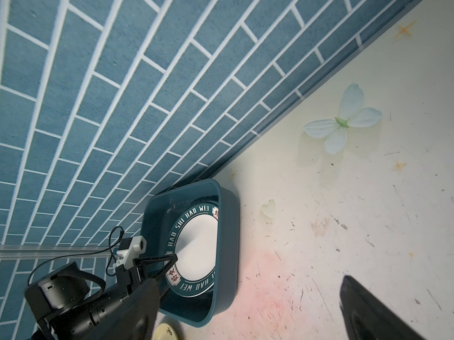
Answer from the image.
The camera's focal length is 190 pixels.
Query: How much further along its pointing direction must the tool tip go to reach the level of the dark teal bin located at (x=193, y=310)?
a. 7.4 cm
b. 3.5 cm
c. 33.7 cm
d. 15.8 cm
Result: d.
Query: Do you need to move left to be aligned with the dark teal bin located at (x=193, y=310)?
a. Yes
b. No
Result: a.
